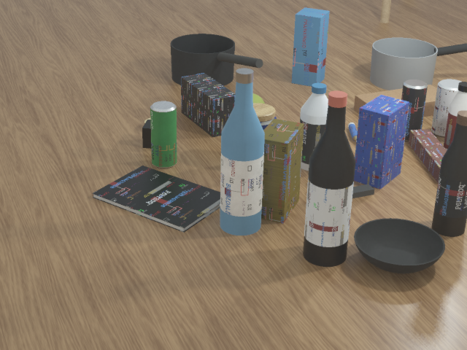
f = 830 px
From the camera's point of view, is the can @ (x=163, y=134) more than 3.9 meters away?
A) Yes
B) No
B) No
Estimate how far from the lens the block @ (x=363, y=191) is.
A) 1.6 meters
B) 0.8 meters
A) 1.6 meters
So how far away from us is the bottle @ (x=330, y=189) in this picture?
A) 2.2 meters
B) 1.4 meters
B) 1.4 meters
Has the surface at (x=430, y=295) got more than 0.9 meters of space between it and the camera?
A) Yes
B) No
A) Yes
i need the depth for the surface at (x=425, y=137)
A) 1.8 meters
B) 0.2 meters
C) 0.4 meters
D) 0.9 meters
A) 1.8 meters
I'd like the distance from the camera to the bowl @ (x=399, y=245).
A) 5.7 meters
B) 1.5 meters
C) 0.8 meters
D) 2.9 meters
B) 1.5 meters
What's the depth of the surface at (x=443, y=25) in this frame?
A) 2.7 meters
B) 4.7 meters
A) 2.7 meters
